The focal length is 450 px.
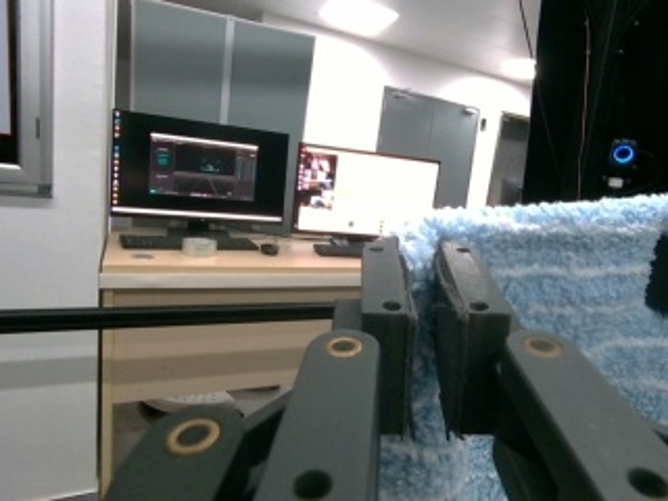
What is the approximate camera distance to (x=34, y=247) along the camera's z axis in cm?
115.1

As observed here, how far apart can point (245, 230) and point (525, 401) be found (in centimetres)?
183.3

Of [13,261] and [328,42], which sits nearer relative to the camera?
[13,261]

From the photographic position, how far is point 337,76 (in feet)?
12.870

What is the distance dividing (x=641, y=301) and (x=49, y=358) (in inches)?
54.80

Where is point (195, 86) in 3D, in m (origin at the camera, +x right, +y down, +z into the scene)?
(-0.531, -0.633, 1.791)

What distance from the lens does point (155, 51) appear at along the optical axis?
5.626 feet

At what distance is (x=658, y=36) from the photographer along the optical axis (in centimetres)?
130.3

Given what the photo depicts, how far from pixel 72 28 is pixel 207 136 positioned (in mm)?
600

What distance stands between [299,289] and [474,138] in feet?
12.425

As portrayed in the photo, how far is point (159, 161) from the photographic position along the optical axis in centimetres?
161.9

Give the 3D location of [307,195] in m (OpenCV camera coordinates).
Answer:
(-0.099, -0.220, 1.818)

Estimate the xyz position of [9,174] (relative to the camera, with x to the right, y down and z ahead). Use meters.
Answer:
(-0.741, -0.175, 1.095)

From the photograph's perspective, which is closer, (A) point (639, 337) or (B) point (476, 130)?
(A) point (639, 337)

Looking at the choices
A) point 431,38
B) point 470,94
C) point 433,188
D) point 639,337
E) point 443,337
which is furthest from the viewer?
point 470,94

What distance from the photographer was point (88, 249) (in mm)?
1204

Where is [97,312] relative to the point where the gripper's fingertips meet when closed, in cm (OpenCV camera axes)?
(-50.6, 12.0, 86.2)

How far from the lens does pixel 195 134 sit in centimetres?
165.2

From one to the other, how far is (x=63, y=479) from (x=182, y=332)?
0.489 metres

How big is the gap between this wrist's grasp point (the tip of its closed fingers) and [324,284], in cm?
138.4

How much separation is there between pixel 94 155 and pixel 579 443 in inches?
51.46

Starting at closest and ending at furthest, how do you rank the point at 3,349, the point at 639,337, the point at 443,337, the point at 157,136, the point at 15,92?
1. the point at 443,337
2. the point at 639,337
3. the point at 15,92
4. the point at 3,349
5. the point at 157,136

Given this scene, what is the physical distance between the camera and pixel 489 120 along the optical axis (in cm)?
471.8

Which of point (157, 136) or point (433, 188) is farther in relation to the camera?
point (433, 188)

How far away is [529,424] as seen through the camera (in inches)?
2.43

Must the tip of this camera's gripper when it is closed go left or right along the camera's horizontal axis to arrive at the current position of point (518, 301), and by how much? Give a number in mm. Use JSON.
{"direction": "right", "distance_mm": 39}

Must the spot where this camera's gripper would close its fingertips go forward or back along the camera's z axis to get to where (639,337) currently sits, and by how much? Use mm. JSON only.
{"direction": "forward", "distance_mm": 40}
